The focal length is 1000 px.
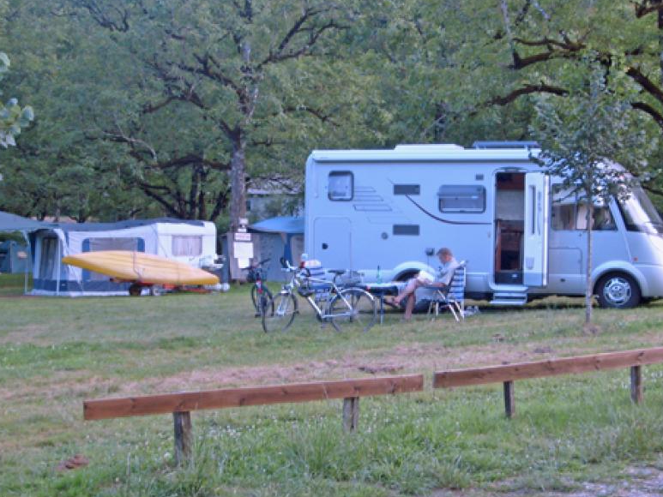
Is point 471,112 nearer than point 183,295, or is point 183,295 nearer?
point 471,112

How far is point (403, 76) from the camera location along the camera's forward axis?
28.2 meters

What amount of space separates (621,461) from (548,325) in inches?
310

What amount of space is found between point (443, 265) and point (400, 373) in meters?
5.85

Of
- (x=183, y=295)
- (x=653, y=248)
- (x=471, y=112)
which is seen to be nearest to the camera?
(x=653, y=248)

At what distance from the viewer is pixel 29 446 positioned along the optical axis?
24.7 ft

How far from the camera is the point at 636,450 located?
6.82 m

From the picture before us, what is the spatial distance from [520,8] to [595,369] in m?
12.7

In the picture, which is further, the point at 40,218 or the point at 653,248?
the point at 40,218

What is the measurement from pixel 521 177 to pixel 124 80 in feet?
49.6

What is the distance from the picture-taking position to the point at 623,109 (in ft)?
46.0

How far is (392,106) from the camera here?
30484mm

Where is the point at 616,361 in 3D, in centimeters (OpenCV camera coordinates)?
(226, 89, 788)

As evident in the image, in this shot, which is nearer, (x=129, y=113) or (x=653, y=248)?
(x=653, y=248)

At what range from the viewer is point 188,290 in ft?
93.2

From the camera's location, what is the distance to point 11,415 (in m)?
8.71

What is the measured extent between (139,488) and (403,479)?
5.27 ft

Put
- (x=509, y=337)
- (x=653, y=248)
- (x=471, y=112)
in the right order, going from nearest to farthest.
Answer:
(x=509, y=337) < (x=653, y=248) < (x=471, y=112)

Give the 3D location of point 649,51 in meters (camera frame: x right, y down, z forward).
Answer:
(6.34, -3.92, 19.94)

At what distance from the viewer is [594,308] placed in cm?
1754

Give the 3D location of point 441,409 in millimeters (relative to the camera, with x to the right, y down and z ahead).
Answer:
(930, 1362, 8443)

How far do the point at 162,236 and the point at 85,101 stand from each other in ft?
14.7

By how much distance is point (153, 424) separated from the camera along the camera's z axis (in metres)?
8.33
